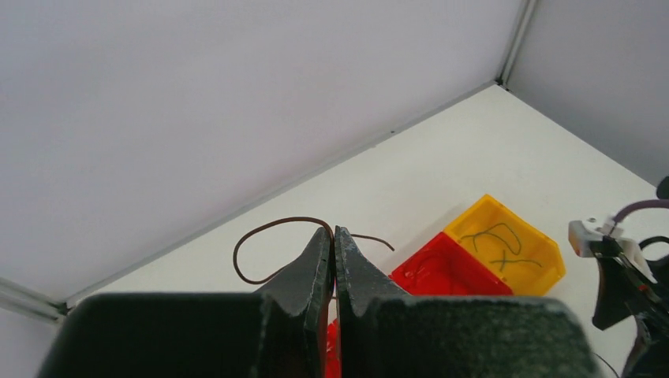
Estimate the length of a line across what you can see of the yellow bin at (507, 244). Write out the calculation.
Real span ~ 18.1 cm
Edge pixels: (468, 209), (553, 284)
Span in pixels = sqrt((553 - 468)**2 + (284 - 209)**2) = 113 px
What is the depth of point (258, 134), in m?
0.642
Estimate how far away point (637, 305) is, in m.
0.327
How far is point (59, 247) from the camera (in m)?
0.578
